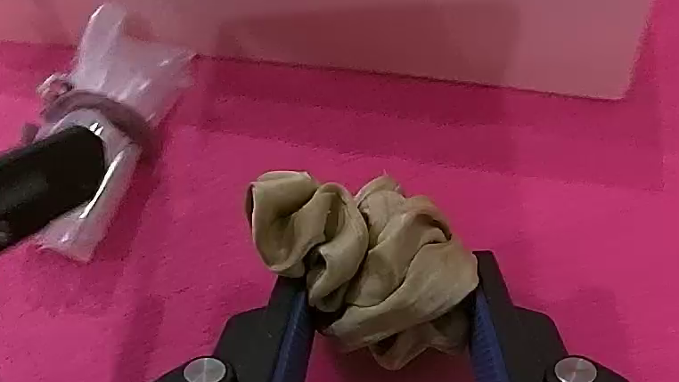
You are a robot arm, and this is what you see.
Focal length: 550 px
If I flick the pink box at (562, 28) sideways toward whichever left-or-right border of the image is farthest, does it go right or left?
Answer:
left
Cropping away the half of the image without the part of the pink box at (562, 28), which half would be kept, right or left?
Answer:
right
